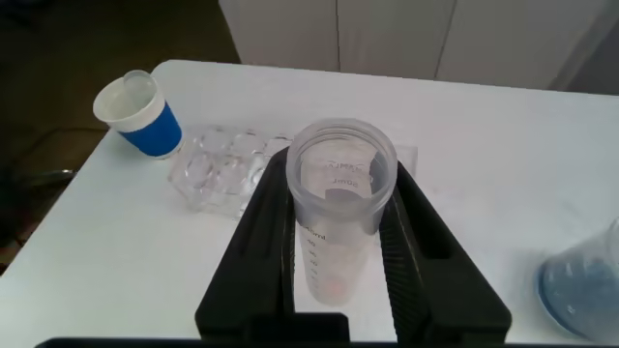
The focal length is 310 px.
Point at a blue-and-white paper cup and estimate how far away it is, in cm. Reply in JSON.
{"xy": [147, 126], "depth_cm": 36.6}
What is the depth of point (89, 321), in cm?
32.6
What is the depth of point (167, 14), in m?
2.101
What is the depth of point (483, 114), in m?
0.394
